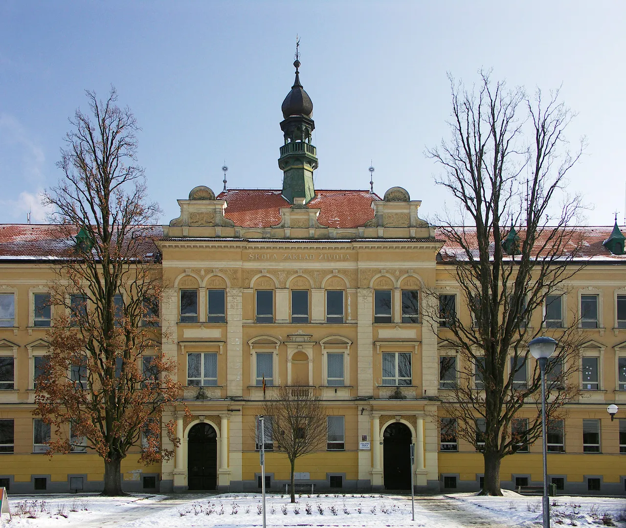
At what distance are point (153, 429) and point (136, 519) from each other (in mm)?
8289

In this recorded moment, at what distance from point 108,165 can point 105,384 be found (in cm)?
908

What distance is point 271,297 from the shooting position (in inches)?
1467

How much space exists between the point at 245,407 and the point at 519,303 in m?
13.7

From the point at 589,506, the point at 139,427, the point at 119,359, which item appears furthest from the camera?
the point at 119,359

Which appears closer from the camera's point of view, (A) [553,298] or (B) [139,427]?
(B) [139,427]

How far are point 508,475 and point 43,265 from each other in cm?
2472

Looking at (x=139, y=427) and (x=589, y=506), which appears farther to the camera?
(x=139, y=427)

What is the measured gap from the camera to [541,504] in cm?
2573

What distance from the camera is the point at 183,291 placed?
36875 millimetres

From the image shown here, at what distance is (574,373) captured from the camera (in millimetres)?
38094

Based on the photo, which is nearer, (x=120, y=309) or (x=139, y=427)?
(x=139, y=427)

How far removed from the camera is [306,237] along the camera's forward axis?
37.3 m

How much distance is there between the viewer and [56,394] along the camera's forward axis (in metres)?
30.5

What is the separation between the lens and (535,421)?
30.7 meters

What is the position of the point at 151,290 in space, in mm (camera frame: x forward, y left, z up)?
(36000, 7561, -1247)

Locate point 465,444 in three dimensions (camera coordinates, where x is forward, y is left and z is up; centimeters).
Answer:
(3728, -738, -875)

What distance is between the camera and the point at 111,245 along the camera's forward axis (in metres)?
33.6

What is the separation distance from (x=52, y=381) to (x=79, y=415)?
1.75 m

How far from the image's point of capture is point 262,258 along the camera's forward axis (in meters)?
37.2

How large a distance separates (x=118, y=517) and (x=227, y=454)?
1100 cm

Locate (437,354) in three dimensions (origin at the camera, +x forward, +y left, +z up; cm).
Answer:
(3762, -608, -441)

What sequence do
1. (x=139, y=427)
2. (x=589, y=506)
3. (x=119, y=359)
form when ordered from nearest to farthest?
1. (x=589, y=506)
2. (x=139, y=427)
3. (x=119, y=359)
